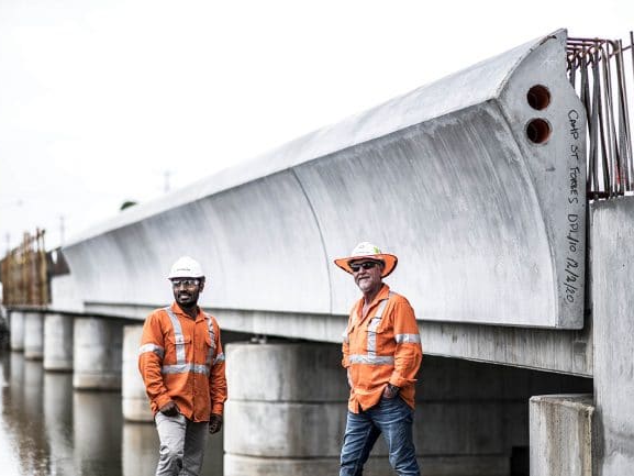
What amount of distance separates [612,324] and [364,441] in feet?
6.69

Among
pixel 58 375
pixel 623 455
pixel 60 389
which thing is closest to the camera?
pixel 623 455

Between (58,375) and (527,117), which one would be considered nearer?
(527,117)

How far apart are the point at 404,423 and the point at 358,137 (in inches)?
122

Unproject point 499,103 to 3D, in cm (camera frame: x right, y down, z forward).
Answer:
(114, -83, 767)

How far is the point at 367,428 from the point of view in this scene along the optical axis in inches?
327

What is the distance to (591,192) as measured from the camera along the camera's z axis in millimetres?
7925

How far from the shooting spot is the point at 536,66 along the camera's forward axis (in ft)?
25.4

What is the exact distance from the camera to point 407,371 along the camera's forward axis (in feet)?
25.9

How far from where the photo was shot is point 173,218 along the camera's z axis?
56.6 feet

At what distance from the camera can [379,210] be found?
1069 centimetres

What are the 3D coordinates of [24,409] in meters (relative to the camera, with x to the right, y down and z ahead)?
(-5.75, 3.37, 24.17)

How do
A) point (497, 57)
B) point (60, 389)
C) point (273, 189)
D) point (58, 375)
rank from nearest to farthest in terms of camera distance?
point (497, 57) < point (273, 189) < point (60, 389) < point (58, 375)

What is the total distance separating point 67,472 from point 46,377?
1950 centimetres

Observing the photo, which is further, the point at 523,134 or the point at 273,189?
the point at 273,189

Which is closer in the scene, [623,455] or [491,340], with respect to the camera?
[623,455]

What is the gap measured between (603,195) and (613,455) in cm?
177

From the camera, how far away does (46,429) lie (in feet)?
67.5

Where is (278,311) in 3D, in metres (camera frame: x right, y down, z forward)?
(-0.44, 0.84, 14.06)

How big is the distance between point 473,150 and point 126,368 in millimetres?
14716

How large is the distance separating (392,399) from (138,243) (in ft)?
43.9

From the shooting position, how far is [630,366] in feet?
22.8

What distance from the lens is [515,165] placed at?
794 cm
